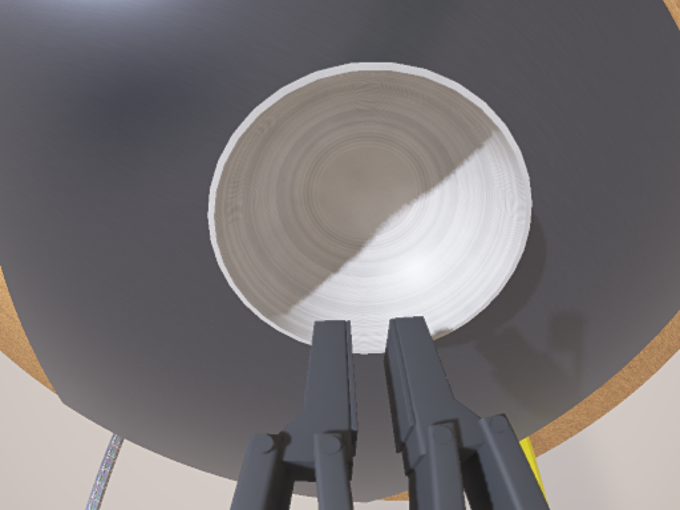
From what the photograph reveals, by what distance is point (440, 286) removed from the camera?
0.182 m

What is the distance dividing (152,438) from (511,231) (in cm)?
76.0

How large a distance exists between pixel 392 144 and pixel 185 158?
0.435ft

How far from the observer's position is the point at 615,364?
0.321 metres

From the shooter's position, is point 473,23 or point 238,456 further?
point 238,456

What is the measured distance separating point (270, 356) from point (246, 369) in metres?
0.042

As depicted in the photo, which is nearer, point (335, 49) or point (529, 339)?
point (335, 49)

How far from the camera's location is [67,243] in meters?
0.212

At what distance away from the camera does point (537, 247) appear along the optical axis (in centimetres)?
20.6

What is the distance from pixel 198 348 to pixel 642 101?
1.544 ft

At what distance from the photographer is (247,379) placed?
1.010 feet

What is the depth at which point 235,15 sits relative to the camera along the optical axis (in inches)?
4.92

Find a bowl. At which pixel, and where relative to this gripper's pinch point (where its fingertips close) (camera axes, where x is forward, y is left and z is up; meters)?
(369,203), offset (0.087, -0.009, 0.062)

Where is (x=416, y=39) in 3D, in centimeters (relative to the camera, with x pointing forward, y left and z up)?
(13.3, -4.2, 11.9)

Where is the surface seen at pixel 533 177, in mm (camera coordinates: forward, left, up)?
(174, -134, 54)

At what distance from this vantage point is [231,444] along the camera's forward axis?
0.442 meters

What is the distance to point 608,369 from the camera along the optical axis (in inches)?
12.90

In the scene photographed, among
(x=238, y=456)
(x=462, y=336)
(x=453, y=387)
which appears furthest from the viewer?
(x=238, y=456)
